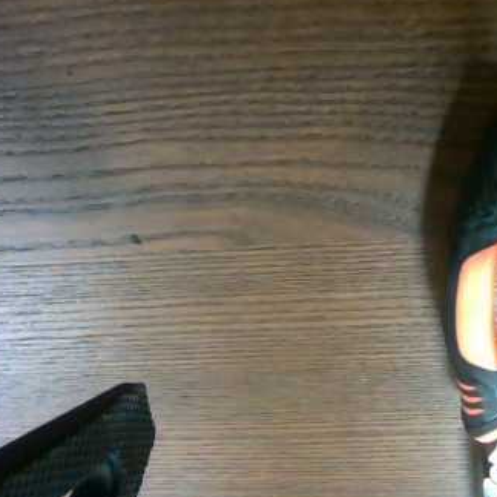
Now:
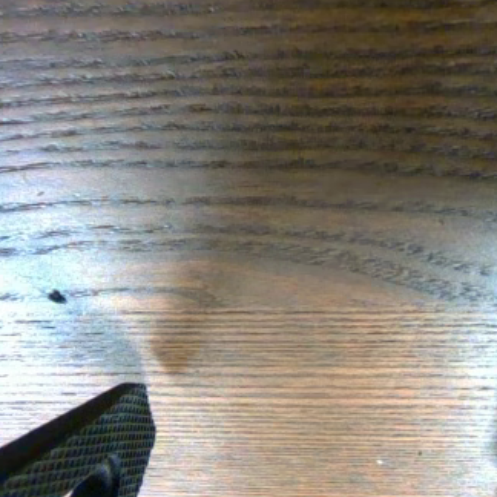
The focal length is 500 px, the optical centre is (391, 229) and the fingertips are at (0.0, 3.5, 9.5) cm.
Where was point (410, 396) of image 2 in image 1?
[385, 315]
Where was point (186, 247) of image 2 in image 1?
[232, 198]
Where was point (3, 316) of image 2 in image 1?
[93, 258]
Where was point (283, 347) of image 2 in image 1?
[294, 276]
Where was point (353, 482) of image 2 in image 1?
[343, 401]
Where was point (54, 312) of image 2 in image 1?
[132, 253]
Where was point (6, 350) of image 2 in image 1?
[88, 288]
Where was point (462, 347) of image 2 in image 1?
[421, 271]
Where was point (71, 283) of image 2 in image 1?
[148, 229]
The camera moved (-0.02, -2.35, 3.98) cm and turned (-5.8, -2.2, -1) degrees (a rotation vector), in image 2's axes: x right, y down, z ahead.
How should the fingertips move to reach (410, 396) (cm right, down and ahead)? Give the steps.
Match in image 1: (385, 315)
Lens distortion: small
Corrected for the turn = (385, 315) rotated by (5.8, 2.2, 1) degrees = (403, 264)
Parallax in y = 264 - 396 = -132 px
Pixels from centre = 264 - 229 = 35 px
Depth = (focal length · move down - pixels from centre · move ahead) / parallax = (500 · (-2.35) - 35 · 3.98) / (-132) = (-1175 - 139.3) / (-132) = -1314.3 / (-132) = 10.0 cm
Right of the camera = (x - centre x) · depth / focal length = (410 - 391) · 10.0 / 500 = 0.4 cm
Down from the camera = (y - centre y) · depth / focal length = (396 - 229) · 10.0 / 500 = 3.3 cm
From the fingertips = (right, down, depth) - fingertips = (0.4, 3.3, 10.0) - (0.0, 3.5, 9.5) = (0.4, -0.2, 0.5) cm
Would closing now pinch that exact spot? maybe
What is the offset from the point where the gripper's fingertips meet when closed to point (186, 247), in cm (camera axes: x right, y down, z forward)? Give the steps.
Match in image 1: (232, 198)
Lens distortion: small
Corrected for the turn = (232, 198) rotated by (5.8, 2.2, 1) degrees = (252, 145)
Parallax in y = 145 - 247 = -102 px
Pixels from centre = 145 - 229 = -84 px
Depth = (focal length · move down - pixels from centre · move ahead) / parallax = (500 · (-2.35) - (-84) · 3.98) / (-102) = (-1175 - (-334.32)) / (-102) = -840.68 / (-102) = 8.2 cm
Right of the camera = (x - centre x) · depth / focal length = (186 - 391) · 8.2 / 500 = -3.4 cm
Down from the camera = (y - centre y) · depth / focal length = (247 - 229) · 8.2 / 500 = 0.3 cm
From the fingertips = (right, down, depth) - fingertips = (-3.4, 0.3, 8.2) - (0.0, 3.5, 9.5) = (-3.4, -3.2, -1.3) cm
Would closing now pinch that exact spot? no
